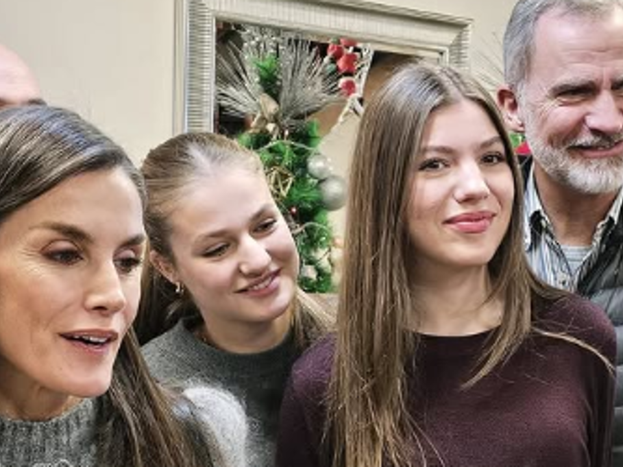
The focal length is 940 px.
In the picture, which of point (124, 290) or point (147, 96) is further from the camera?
point (147, 96)

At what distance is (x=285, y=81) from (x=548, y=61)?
997mm

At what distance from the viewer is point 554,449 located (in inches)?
49.8

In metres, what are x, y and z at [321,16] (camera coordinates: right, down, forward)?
(0.03, -0.66, 2.85)

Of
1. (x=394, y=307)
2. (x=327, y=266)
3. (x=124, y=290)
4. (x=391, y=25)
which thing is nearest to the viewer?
(x=124, y=290)

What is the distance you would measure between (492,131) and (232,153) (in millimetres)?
541

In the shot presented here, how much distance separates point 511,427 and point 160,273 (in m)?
0.73

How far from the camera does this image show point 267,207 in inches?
63.5

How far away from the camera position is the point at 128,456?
1229 millimetres

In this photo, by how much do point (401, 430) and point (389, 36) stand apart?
1.90 metres

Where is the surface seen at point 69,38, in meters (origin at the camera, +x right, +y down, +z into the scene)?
(-0.64, -0.51, 2.51)

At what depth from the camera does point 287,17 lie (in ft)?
9.15

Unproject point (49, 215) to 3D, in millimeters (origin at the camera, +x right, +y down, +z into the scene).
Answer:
(-297, -21, 1078)

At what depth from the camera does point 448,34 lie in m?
3.14

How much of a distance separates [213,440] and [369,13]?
6.34 ft

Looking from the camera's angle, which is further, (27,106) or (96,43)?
(96,43)

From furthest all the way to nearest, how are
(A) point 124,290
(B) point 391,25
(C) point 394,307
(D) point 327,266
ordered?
1. (B) point 391,25
2. (D) point 327,266
3. (C) point 394,307
4. (A) point 124,290

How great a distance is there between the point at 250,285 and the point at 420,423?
0.40 meters

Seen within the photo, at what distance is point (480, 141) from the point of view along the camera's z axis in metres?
1.34

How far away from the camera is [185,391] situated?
1397 mm

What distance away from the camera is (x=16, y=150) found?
110cm

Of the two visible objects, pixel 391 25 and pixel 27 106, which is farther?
pixel 391 25

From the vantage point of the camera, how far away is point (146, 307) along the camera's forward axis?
1.80 m
